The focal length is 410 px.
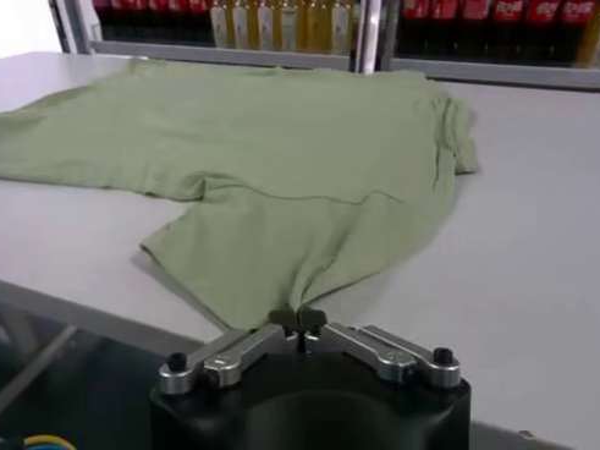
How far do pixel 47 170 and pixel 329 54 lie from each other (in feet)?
3.02

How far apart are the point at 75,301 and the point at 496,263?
0.28 m

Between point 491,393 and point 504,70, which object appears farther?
point 504,70

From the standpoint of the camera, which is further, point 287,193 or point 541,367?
point 287,193

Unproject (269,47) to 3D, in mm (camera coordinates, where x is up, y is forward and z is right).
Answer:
(516, 1178, -90)

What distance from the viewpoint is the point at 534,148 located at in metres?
0.45

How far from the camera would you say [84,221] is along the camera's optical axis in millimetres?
319

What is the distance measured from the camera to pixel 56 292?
0.820 feet

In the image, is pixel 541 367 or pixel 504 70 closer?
pixel 541 367

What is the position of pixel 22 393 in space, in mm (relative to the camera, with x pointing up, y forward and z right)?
(-451, 1050, -746)

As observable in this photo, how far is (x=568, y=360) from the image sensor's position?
8.79 inches

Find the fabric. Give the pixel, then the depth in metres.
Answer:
[259,147], 0.436 metres

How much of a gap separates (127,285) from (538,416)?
23.9cm

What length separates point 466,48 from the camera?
1.05 m

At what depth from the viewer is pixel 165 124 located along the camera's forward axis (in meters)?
0.50

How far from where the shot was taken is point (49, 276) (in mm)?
262

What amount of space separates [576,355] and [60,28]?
153.3 centimetres

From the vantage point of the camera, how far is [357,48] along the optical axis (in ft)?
3.38
